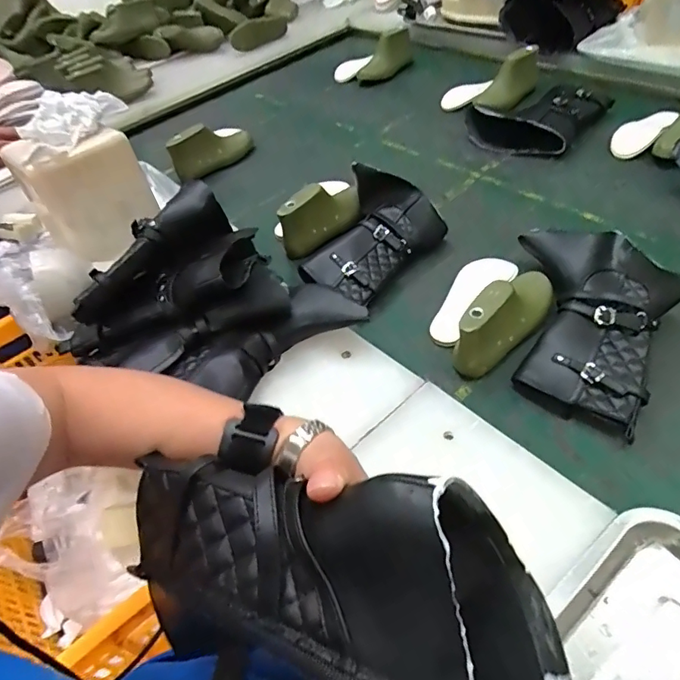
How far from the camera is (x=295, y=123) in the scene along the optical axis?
102.2 cm

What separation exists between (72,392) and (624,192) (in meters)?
0.809

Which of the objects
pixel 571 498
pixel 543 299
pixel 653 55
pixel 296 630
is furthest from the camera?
pixel 653 55

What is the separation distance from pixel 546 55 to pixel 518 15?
0.114 meters

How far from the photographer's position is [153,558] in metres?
0.284

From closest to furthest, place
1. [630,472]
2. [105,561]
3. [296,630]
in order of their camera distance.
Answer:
[296,630]
[630,472]
[105,561]

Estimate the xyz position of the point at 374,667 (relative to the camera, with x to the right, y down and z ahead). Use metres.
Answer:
(0.013, 0.125, 0.182)

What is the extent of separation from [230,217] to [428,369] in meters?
0.453

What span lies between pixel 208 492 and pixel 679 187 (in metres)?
0.835

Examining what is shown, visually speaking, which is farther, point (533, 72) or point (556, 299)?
point (533, 72)

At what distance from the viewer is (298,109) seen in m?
1.068

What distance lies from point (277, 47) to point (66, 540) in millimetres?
1263

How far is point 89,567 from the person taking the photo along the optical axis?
2.377ft

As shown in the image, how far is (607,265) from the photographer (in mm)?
563

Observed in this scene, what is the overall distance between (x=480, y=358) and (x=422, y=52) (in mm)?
962

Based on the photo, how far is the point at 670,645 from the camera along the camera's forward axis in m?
0.339

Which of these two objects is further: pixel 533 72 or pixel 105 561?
pixel 533 72

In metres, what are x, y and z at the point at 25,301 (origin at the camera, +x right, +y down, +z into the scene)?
(-0.414, -0.051, 0.631)

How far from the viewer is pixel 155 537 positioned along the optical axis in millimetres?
288

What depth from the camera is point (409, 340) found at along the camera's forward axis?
612mm

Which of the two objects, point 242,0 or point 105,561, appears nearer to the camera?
point 105,561

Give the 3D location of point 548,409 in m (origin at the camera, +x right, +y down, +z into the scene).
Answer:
(0.224, 0.075, 0.517)

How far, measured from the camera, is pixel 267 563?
228 millimetres
